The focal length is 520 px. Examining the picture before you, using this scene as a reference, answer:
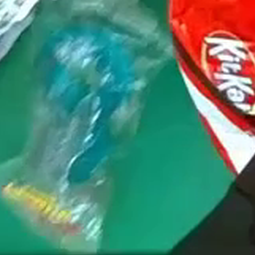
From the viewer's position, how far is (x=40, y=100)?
0.467ft

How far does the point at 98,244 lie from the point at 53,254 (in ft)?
0.052

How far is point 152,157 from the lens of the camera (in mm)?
146

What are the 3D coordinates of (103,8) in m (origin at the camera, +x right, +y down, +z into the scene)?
(-0.006, -0.029, 0.128)

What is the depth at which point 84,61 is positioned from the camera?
0.436 ft

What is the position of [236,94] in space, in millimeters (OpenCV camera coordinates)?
(22, -7, 103)

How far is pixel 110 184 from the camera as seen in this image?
15.0 centimetres

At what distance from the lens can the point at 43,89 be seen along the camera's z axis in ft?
0.463

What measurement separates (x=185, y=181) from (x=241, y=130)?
0.043 m

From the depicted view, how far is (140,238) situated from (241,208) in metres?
0.095

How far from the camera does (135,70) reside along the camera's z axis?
13.3cm

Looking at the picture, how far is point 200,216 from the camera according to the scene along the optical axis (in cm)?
14.9

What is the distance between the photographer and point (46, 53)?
0.138 m

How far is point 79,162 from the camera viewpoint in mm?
142

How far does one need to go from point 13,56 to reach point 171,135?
0.047 metres

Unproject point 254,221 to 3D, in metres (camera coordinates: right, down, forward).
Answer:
(0.016, 0.012, 0.064)
